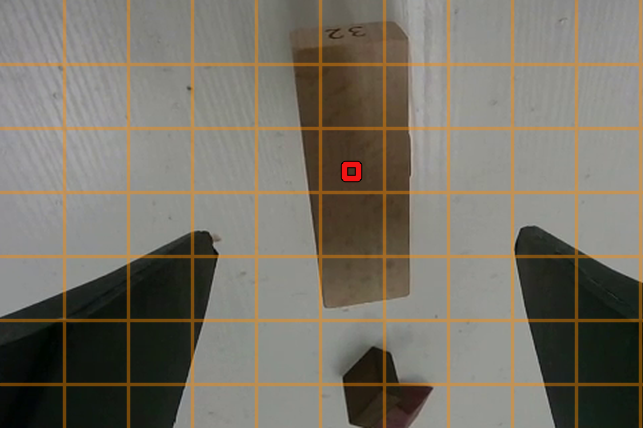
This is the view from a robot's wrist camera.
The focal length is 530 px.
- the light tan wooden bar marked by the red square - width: 0.025 m
